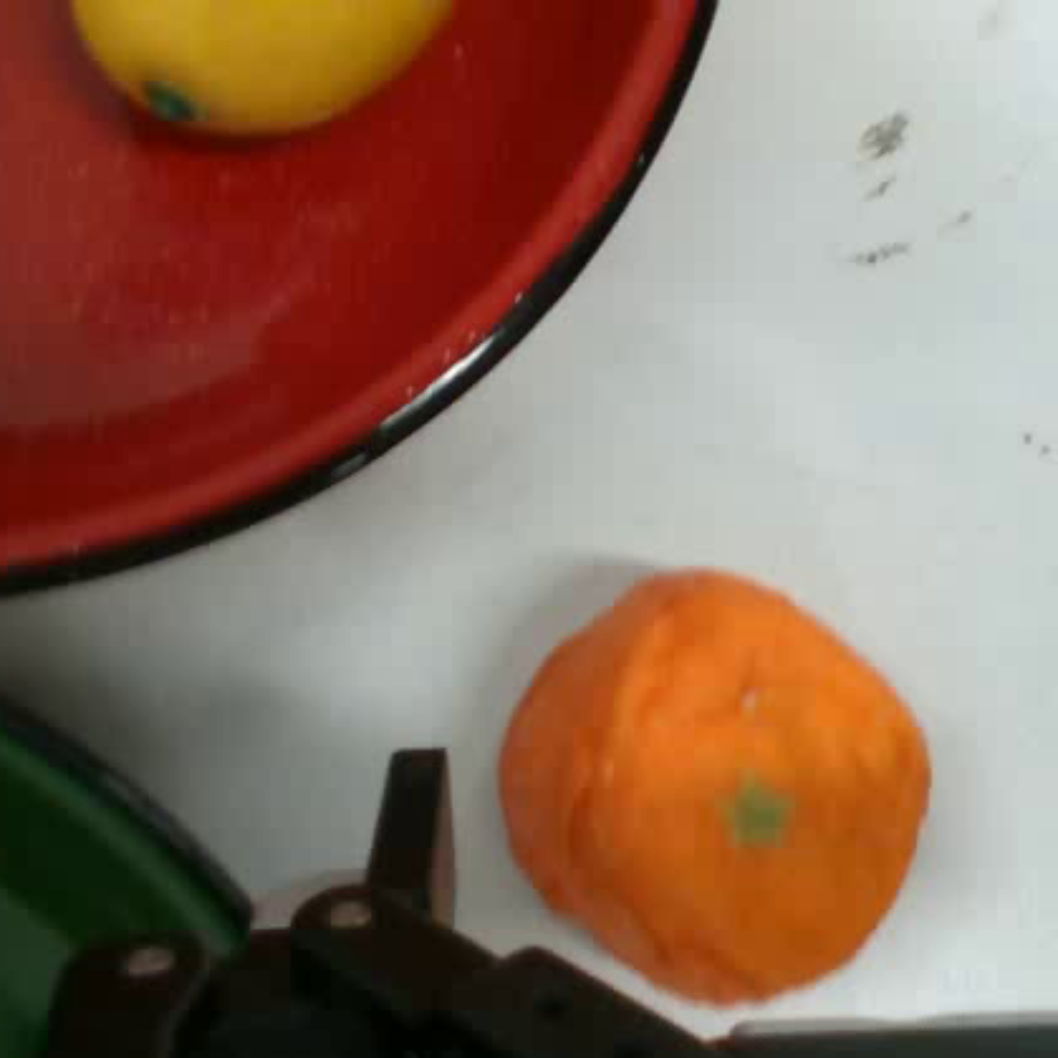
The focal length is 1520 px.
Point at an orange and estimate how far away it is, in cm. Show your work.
Location: (715, 776)
Endpoints: (549, 659), (882, 918)
Span in pixels = √((882 − 549)² + (918 − 659)²) = 422 px
True span ≈ 6.4 cm
Distance = focal length × true span / span in pixels = 1520 × 6.4 / 422 = 23.1 cm
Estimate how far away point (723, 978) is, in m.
0.221
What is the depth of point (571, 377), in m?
0.260
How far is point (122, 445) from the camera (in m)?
0.227
